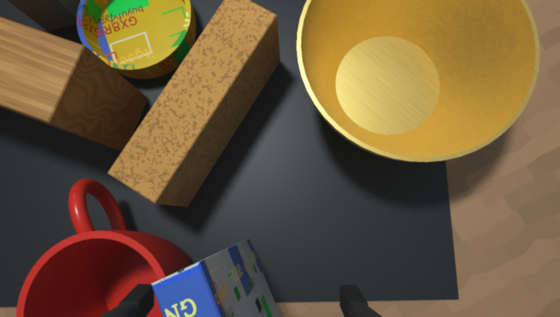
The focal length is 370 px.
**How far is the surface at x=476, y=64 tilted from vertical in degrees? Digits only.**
27

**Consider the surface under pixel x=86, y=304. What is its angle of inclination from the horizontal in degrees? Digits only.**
82

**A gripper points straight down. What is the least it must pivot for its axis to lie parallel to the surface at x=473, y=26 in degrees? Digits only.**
24

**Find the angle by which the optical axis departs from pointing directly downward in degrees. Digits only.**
9

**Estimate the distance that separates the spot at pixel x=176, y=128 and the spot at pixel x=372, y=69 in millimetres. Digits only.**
164

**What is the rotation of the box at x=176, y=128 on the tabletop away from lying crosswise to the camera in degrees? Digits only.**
59

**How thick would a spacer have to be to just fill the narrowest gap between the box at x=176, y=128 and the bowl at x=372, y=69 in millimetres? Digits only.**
17

